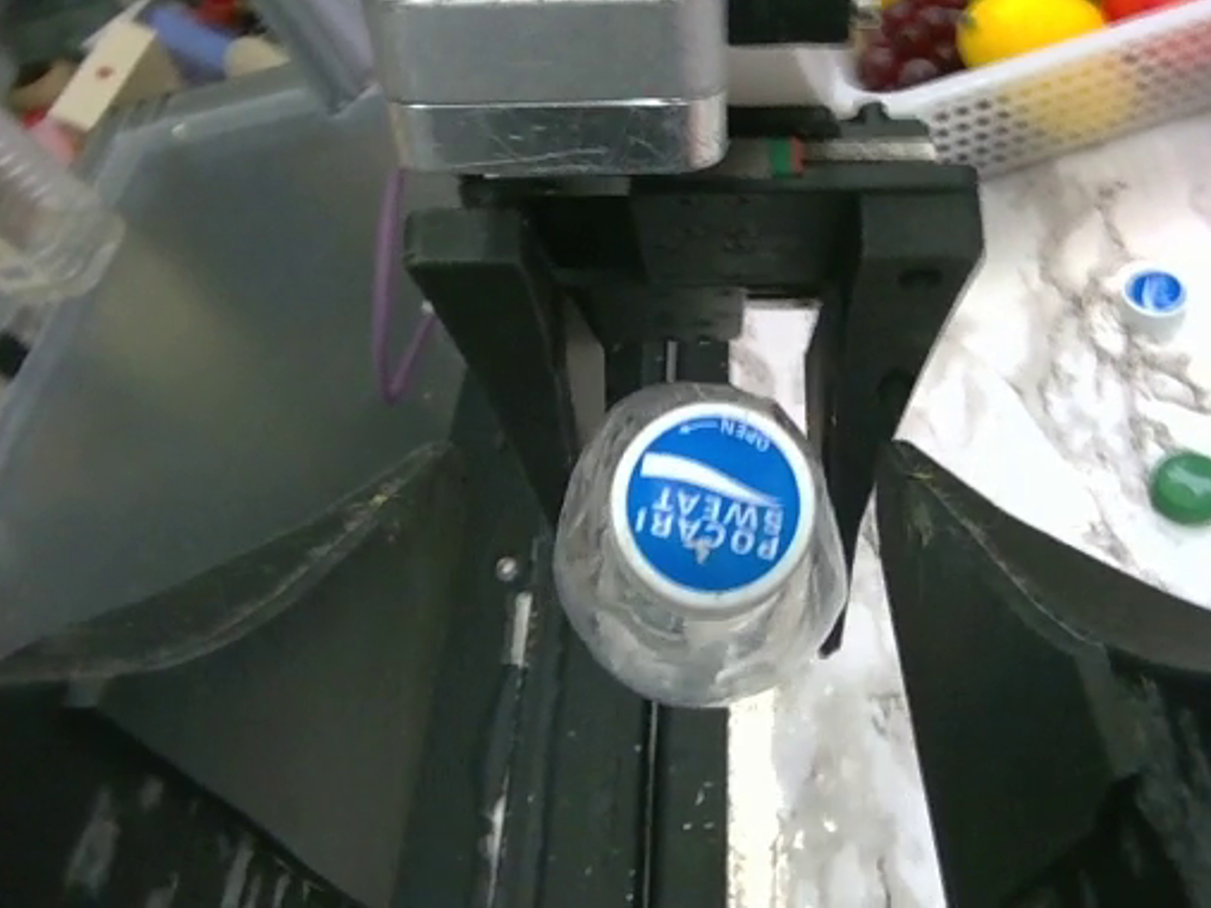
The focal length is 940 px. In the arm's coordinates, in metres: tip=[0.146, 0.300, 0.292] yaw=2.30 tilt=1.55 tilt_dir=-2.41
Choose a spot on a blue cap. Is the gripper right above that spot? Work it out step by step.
Blue cap: at (712, 500)
Spot straight below the gripper: (872, 825)
Offset right in the picture ≈ 0.011 m, after correcting for the viewing angle (in raw pixels, the point is left of the landing spot)
Offset up in the picture ≈ -0.014 m, after correcting for the viewing angle (in raw pixels, the point is above the landing spot)
Picture right, in the arm's axes = (cos(yaw), sin(yaw)) = (cos(2.30), sin(2.30)) = (-0.666, 0.746)
Picture up, in the arm's axes = (-sin(yaw), cos(yaw)) = (-0.746, -0.666)
Move = offset right × picture right + offset up × picture up = 0.011 × (-0.666, 0.746) + (-0.014) × (-0.746, -0.666) = (0.003, 0.018) m
Target = tip + move = (0.146, 0.300) + (0.003, 0.018) = (0.149, 0.318) m
Distance to move = √(0.003² + 0.018²) = 0.018 m
Lined up (within 0.02 m)? 0.018 < 0.02, so yes
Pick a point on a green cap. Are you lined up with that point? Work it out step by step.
Green cap: at (1190, 488)
Spot straight below the gripper: (872, 825)
Offset right in the picture ≈ 0.150 m
Offset up in the picture ≈ 0.115 m
Picture right, in the arm's axes = (cos(yaw), sin(yaw)) = (cos(2.30), sin(2.30)) = (-0.666, 0.746)
Picture up, in the arm's axes = (-sin(yaw), cos(yaw)) = (-0.746, -0.666)
Move = offset right × picture right + offset up × picture up = 0.150 × (-0.666, 0.746) + 0.115 × (-0.746, -0.666) = (-0.186, 0.035) m
Target = tip + move = (0.146, 0.300) + (-0.186, 0.035) = (-0.040, 0.335) m
Distance to move = √((-0.186)² + 0.035²) = 0.189 m
Lined up (within 0.02 m)? 0.189 ≥ 0.02, so no
